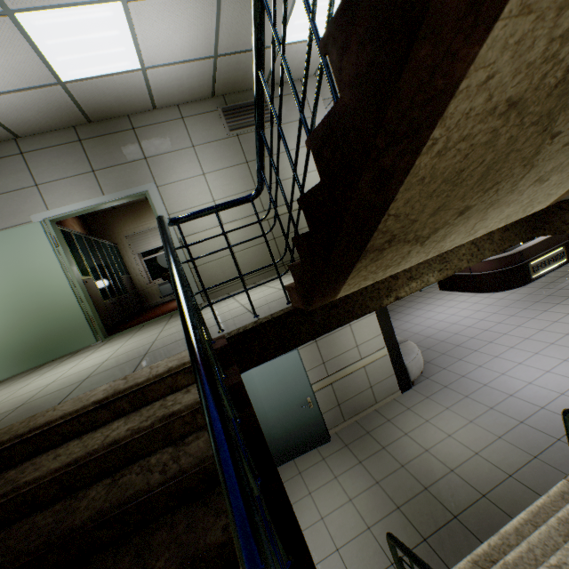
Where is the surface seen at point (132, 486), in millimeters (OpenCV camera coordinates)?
(-747, 991, 1395)

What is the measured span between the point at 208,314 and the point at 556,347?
23.7 ft

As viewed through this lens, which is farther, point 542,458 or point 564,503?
point 542,458

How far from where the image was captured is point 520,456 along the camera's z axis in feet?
13.4

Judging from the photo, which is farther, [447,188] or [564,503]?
[564,503]

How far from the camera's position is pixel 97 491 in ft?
4.78

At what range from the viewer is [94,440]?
162 centimetres

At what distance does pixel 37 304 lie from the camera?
429 centimetres

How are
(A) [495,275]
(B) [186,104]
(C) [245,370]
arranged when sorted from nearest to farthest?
1. (C) [245,370]
2. (B) [186,104]
3. (A) [495,275]

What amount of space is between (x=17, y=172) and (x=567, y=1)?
5.98m

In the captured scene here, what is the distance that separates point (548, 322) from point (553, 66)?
847 centimetres

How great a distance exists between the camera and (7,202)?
4.25 meters

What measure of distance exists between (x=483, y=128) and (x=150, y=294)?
32.5 feet

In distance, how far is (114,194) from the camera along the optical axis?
461cm

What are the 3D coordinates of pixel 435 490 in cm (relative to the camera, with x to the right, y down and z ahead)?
(215, 294, 406)

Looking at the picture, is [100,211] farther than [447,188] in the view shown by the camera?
Yes

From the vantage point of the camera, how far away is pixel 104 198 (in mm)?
4574

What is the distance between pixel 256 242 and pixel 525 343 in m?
6.52

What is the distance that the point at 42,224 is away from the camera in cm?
432

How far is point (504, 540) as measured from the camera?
10.2ft

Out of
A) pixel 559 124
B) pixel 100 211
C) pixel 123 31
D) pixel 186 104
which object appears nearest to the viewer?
pixel 559 124

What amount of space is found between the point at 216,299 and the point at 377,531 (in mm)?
4029

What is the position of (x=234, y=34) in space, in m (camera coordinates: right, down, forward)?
(-0.66, -3.30, 3.75)
